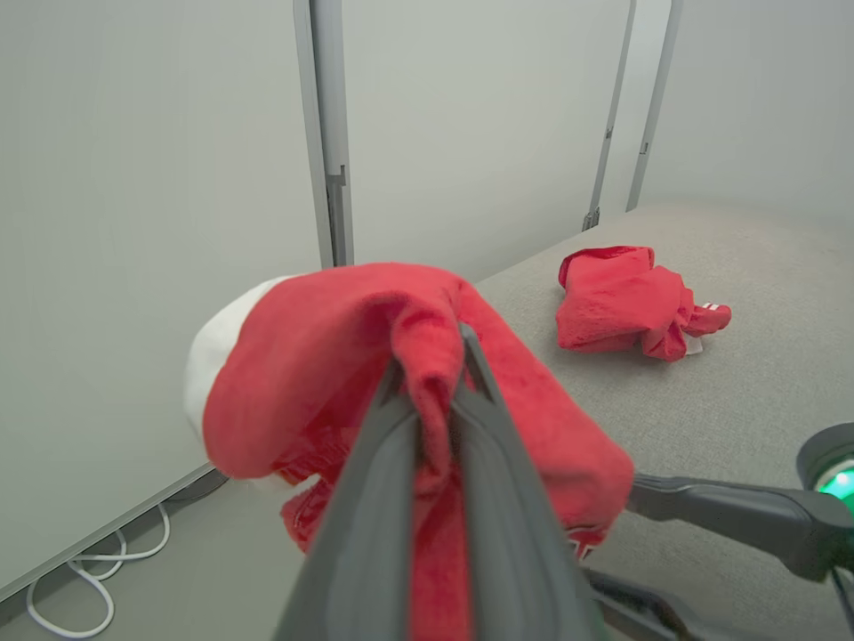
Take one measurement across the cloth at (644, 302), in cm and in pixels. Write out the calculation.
True size ≈ 18.5 cm
Endpoints: (566, 294), (731, 312)
Size in the image = √((731 - 566)² + (312 - 294)²) = 166 px
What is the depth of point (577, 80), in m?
1.15
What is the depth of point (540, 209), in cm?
126.9
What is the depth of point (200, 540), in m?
0.67
